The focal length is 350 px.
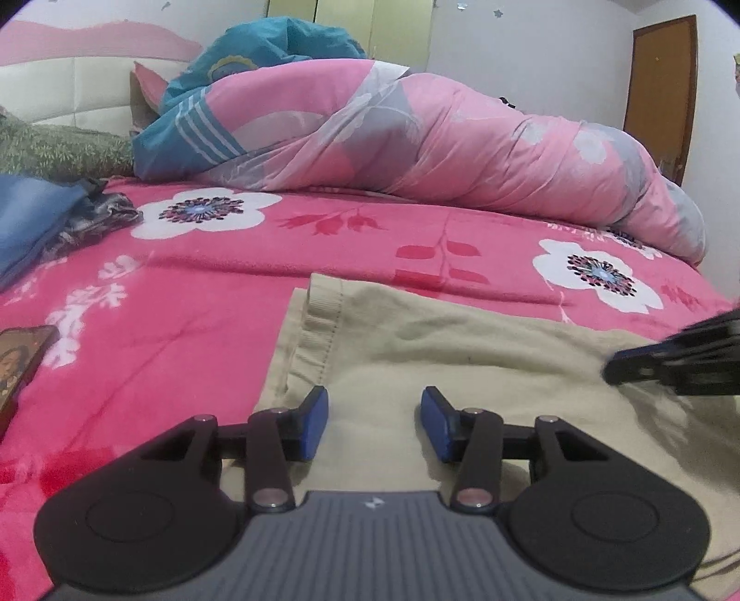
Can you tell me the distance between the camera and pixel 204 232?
1.298 feet

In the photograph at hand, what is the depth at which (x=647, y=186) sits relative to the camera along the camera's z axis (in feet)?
2.102

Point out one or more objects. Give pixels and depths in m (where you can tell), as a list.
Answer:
- beige garment (416, 342): 0.186 m
- rolled pink duvet (440, 139): 0.524 m
- pink flowered bedspread (185, 296): 0.255 m
- brown door (662, 79)

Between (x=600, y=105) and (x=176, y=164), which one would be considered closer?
(x=176, y=164)

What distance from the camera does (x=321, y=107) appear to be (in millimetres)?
513

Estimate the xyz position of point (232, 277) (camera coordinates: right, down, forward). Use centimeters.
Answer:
(-12.7, -3.5, 29.5)

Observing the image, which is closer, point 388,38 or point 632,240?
point 632,240

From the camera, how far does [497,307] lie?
0.317 meters

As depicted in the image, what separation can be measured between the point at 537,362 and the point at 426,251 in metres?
0.257

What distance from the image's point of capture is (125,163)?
606mm

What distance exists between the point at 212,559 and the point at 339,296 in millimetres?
158

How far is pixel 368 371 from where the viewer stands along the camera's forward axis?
17.5 centimetres

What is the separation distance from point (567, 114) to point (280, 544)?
2848 mm

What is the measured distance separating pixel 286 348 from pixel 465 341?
3.85 inches

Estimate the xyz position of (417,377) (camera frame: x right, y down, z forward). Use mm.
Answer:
(23, 31, 174)

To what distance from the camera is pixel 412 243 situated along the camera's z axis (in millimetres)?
431

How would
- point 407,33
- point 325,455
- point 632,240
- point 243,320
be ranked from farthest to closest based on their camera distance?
point 407,33 > point 632,240 > point 243,320 > point 325,455

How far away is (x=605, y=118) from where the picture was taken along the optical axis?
1.883 meters
